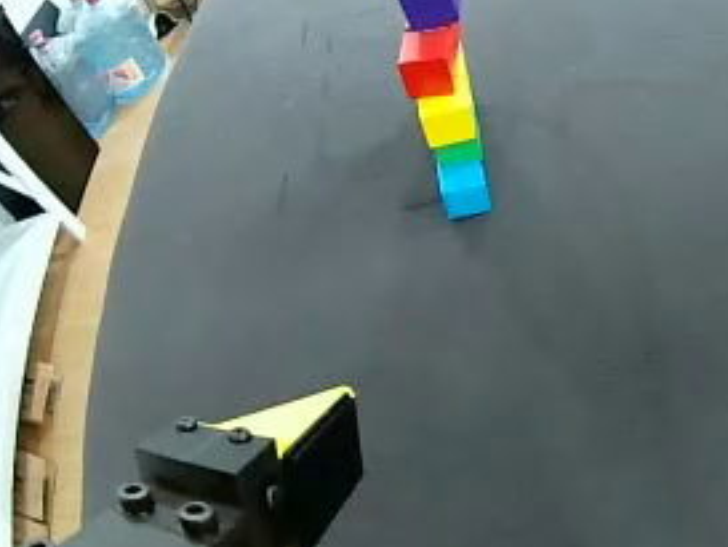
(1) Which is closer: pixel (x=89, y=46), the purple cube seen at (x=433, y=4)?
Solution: purple cube seen at (x=433, y=4)
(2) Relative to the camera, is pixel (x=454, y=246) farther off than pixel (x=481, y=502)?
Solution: yes
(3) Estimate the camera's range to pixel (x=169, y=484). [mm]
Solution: 84
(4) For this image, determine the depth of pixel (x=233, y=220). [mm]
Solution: 470
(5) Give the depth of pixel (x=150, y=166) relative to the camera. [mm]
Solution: 553
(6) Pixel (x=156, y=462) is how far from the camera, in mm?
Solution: 84
